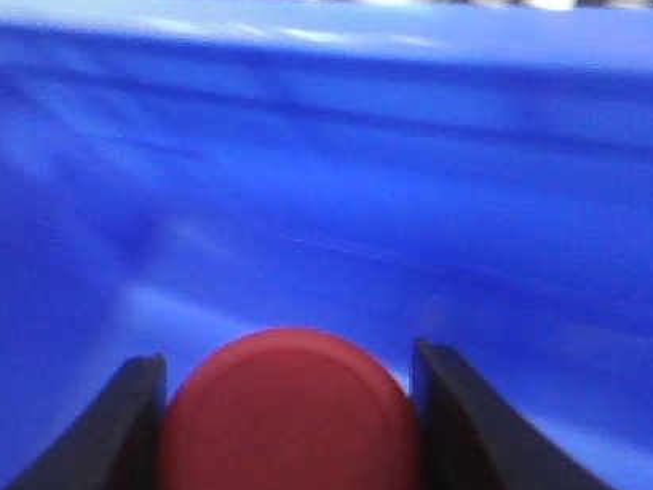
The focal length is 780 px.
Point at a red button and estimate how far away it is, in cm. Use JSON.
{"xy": [291, 454], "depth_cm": 9.9}
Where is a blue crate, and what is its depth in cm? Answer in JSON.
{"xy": [72, 181], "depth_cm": 35.7}
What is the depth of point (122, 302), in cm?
39.9
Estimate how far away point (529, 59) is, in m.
0.16
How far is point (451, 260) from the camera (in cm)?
32.5
